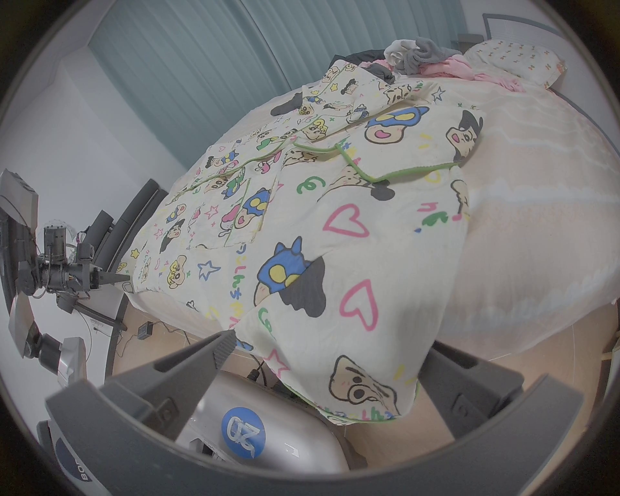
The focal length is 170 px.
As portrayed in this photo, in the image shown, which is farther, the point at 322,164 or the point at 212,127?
the point at 212,127

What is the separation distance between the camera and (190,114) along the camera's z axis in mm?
1224

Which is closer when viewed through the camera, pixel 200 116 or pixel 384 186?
pixel 384 186

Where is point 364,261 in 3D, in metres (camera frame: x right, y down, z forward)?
(0.027, 0.006, 0.080)

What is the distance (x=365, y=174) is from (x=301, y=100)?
0.419m

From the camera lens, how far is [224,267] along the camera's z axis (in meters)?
0.129

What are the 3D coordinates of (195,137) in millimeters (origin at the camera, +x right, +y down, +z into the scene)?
(-1301, -1270, 1459)

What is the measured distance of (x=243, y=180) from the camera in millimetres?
194

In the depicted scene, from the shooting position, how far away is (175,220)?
22.6 cm

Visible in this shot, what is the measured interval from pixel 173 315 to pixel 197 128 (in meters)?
2.119

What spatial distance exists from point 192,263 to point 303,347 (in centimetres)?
13.9

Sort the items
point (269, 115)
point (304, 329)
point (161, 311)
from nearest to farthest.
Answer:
point (304, 329), point (161, 311), point (269, 115)

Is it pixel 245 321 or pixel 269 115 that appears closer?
pixel 245 321

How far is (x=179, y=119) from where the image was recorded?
1236 millimetres

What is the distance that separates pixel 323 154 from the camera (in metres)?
0.150

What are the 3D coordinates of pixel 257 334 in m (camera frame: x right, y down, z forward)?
(-0.034, 0.057, 0.101)

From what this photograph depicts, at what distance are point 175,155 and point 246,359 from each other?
2.450m

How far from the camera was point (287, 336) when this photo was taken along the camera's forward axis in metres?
0.088

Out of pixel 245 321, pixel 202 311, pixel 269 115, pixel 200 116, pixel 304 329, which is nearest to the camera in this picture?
pixel 304 329

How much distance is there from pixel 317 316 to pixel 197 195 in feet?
0.947

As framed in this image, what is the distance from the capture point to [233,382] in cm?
27.0

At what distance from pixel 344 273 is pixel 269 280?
0.162ft

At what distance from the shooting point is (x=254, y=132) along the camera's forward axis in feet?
1.241
